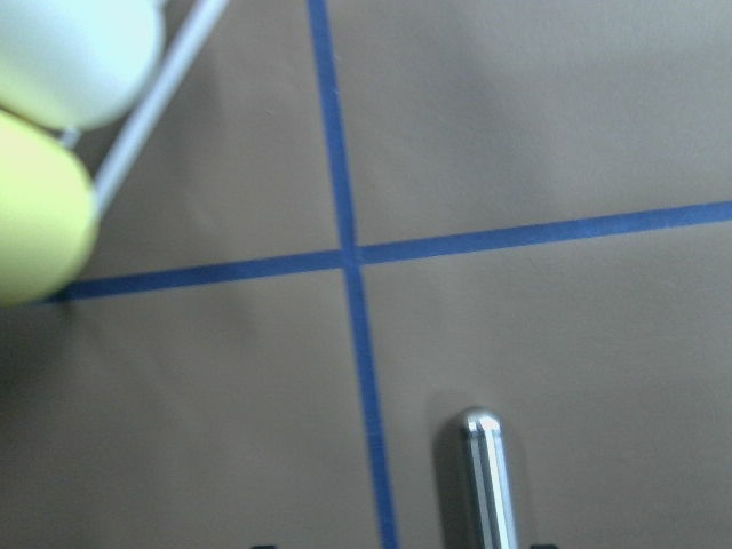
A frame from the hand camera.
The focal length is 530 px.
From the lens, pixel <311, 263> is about 276mm away.
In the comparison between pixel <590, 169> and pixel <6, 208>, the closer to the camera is pixel <6, 208>.
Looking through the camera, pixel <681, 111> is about 261mm away.
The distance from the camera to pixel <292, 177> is 274mm.
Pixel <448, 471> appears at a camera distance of 277mm.
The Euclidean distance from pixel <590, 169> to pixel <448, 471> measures 170mm.
